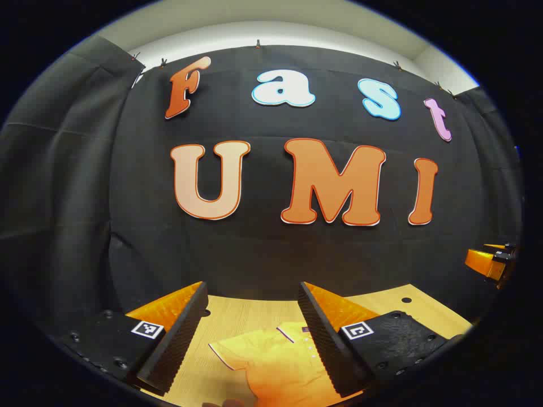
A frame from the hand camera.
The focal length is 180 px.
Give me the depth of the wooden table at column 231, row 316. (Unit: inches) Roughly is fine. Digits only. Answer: 21
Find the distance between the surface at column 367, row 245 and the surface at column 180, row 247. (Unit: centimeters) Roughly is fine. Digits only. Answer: 79
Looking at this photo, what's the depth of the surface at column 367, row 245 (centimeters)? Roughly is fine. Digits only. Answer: 63
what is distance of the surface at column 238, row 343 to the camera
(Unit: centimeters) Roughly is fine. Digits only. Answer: 38
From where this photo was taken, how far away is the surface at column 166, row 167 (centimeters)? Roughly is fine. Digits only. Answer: 70
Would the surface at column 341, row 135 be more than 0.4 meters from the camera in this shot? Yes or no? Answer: Yes.
